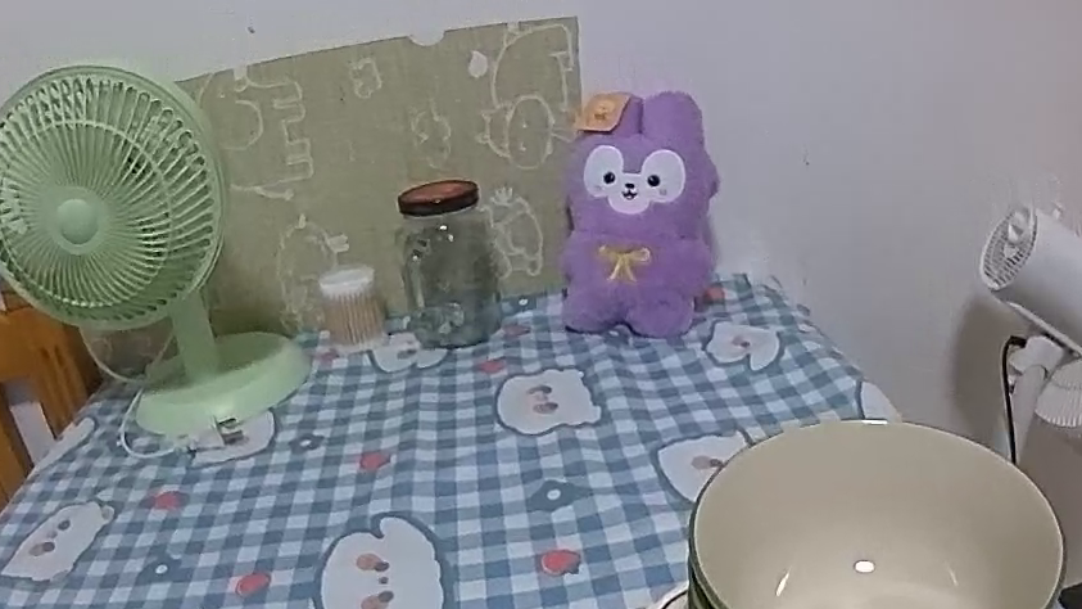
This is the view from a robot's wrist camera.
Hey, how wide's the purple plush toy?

Roughly 12.2cm.

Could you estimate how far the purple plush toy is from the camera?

Roughly 66.6cm.

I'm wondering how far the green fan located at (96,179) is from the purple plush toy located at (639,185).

Roughly 44.3cm.

